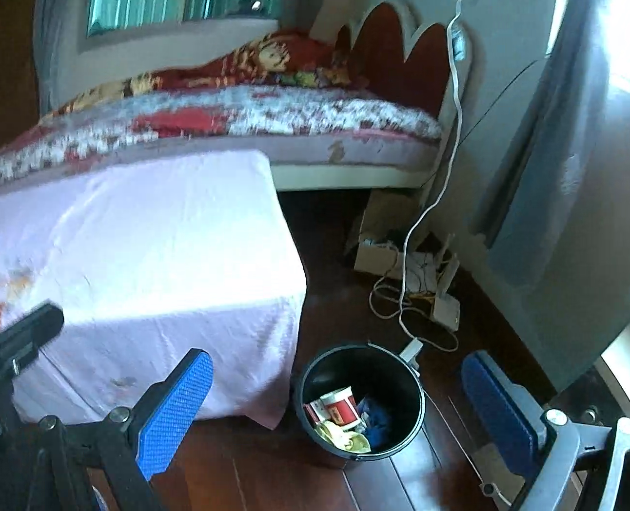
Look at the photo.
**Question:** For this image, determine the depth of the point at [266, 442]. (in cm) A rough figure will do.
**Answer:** Approximately 60 cm.

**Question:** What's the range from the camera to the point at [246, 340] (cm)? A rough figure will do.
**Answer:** Roughly 45 cm.

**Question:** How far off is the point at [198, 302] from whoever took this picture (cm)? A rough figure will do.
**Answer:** Roughly 38 cm from the viewpoint.

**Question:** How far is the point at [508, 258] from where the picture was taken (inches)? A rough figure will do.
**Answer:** I'd estimate 26 in.

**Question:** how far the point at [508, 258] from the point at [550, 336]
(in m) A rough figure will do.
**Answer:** Roughly 0.33 m.

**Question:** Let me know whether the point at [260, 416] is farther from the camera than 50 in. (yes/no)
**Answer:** No.

